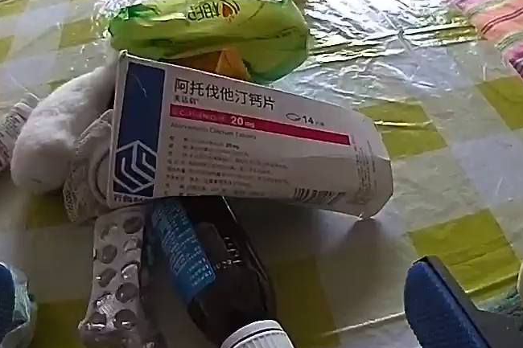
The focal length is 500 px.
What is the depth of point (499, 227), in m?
0.252
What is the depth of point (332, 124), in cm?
27.5
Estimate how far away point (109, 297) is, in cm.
23.8
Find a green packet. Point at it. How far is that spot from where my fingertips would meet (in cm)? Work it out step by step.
Where the fingertips would meet: at (206, 261), depth ~ 13.1 cm
Green packet: at (166, 26), depth ~ 30.1 cm
Ahead = object depth - fingertip depth = 30.1 - 13.1 = 17.0 cm
Right of the fingertips ~ -2.5 cm
Down from the fingertips ~ -10.0 cm
Distance = sqrt(ahead**2 + right**2 + down**2) = sqrt(17.0**2 + (-2.5)**2 + (-10.0)**2) = 19.9 cm
